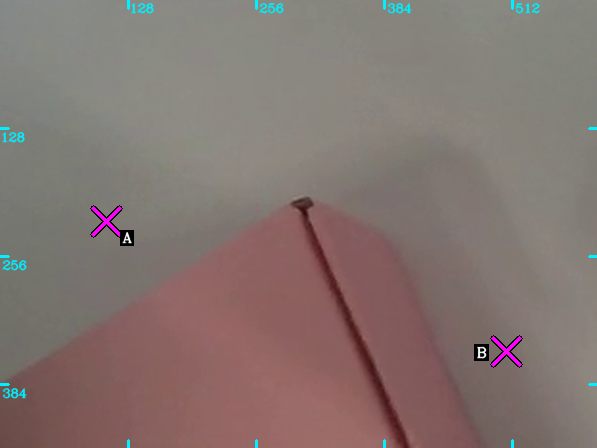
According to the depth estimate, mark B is 7 in from the camera.
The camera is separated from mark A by 9 in.
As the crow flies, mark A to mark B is 5 in.
